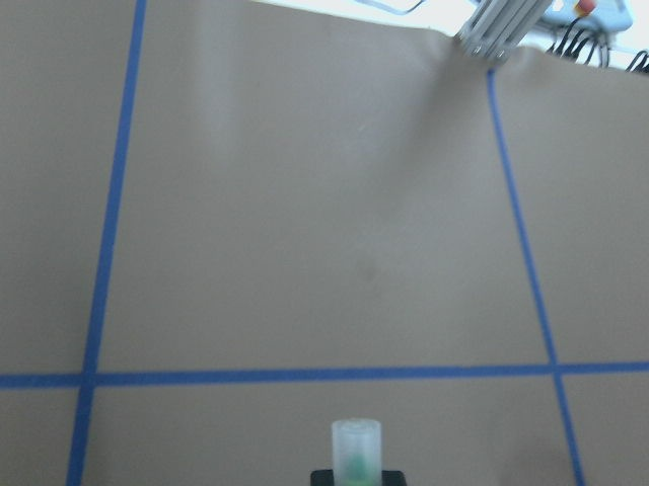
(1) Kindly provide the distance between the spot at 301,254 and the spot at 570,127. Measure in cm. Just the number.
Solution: 39.4
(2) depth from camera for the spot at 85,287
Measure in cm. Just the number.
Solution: 36.1
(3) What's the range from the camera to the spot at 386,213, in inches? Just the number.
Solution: 18.2
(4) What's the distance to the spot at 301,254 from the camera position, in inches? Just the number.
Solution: 16.5
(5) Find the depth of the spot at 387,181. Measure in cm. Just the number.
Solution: 47.6
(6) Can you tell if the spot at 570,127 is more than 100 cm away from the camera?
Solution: no
